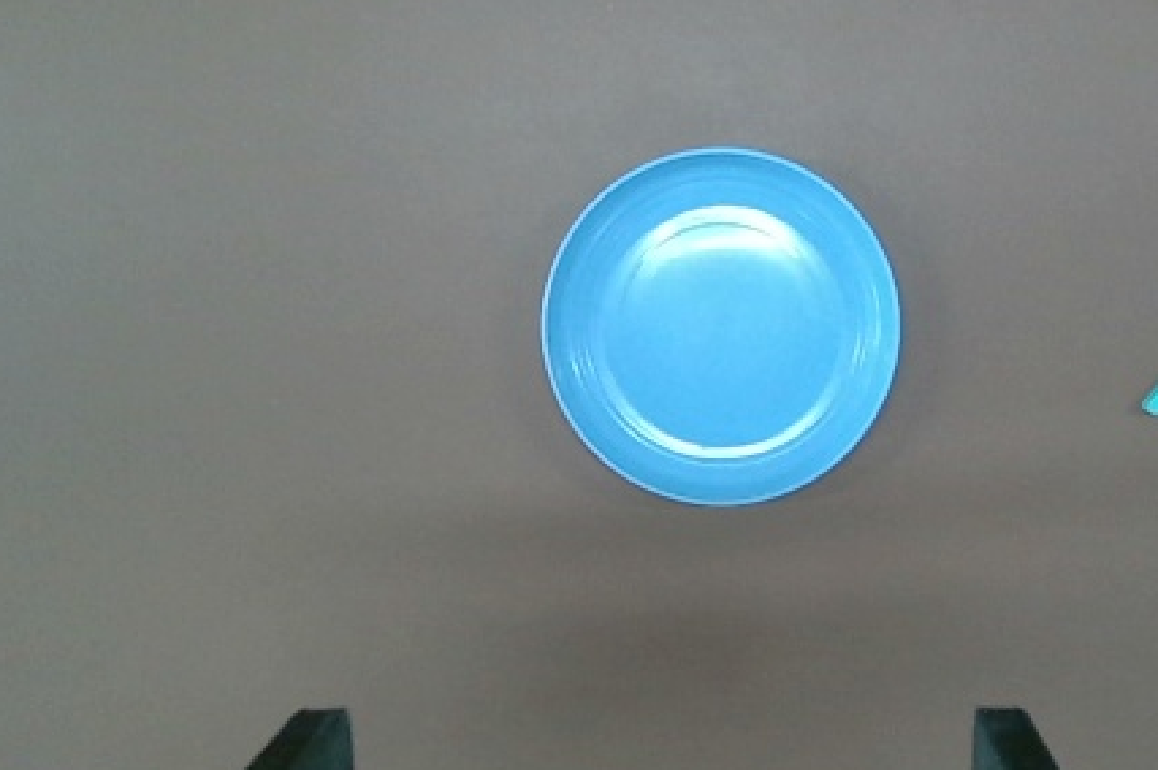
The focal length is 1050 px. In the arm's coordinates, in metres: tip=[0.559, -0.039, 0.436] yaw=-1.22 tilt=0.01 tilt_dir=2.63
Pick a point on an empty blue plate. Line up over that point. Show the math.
Empty blue plate: at (720, 329)
Where the gripper would land: (721, 372)
Offset right in the picture ≈ 0.000 m
Offset up in the picture ≈ 0.024 m
Picture right, in the arm's axes = (cos(yaw), sin(yaw)) = (cos(-1.22), sin(-1.22)) = (0.344, -0.939)
Picture up, in the arm's axes = (-sin(yaw), cos(yaw)) = (0.939, 0.344)
Move = offset right × picture right + offset up × picture up = 0.000 × (0.344, -0.939) + 0.024 × (0.939, 0.344) = (0.023, 0.008) m
Target = tip + move = (0.559, -0.039) + (0.023, 0.008) = (0.582, -0.031) m
Length of the move = √(0.023² + 0.008²) = 0.024 m
Lined up before moving (within 0.02 m)? 0.024 ≥ 0.02, so no
